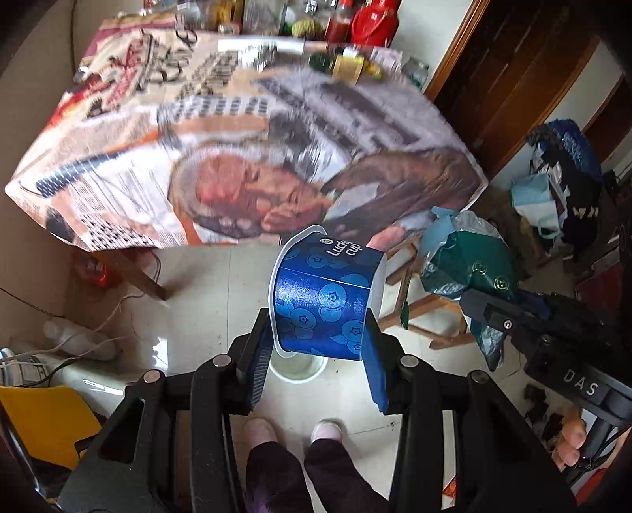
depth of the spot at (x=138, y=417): 45 millimeters
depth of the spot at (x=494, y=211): 1302 millimeters
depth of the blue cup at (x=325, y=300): 103 millimeters
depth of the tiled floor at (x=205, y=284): 848 millimeters
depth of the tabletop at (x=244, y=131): 219 millimeters
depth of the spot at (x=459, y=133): 1464 millimeters
